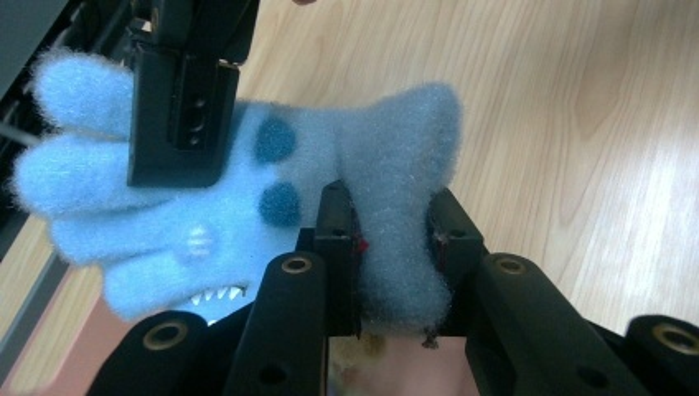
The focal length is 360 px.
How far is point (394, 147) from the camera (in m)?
0.088
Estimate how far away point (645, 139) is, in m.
0.211
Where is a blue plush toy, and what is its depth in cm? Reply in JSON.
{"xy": [248, 193], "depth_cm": 9.8}
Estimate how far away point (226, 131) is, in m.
0.105
